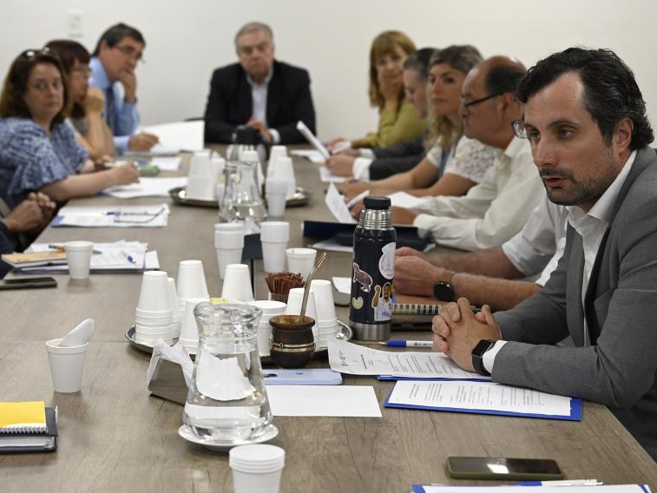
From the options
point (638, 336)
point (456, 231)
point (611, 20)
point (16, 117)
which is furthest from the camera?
point (611, 20)

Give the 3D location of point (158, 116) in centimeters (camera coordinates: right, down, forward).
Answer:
(-130, -99, 718)

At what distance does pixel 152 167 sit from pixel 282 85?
2180mm

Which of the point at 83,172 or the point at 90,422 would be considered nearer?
the point at 90,422

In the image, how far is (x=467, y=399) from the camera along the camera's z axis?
1.52m

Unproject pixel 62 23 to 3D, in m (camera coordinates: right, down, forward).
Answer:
(-1.94, -1.63, 6.83)

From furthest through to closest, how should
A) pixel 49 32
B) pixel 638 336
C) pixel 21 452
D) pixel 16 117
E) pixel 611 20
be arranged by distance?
1. pixel 49 32
2. pixel 611 20
3. pixel 16 117
4. pixel 638 336
5. pixel 21 452

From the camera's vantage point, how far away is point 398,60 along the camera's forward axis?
17.9ft

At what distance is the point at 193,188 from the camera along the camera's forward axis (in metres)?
3.57

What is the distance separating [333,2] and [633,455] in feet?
20.0

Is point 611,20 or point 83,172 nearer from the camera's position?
point 83,172

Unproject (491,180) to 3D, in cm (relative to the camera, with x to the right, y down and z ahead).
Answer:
(58, -23, 339)

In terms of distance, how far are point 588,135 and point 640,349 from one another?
0.44 meters

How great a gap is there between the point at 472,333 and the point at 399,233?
3.76ft

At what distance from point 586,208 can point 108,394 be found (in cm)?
98

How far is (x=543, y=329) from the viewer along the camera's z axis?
79.7 inches

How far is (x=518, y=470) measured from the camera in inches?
49.0

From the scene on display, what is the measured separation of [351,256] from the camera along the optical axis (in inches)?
102

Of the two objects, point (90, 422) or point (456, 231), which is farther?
point (456, 231)

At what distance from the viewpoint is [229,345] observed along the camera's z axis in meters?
1.24

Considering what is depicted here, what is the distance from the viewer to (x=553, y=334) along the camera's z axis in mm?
2042

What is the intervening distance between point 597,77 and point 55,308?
1222 millimetres

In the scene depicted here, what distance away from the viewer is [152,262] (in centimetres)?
251
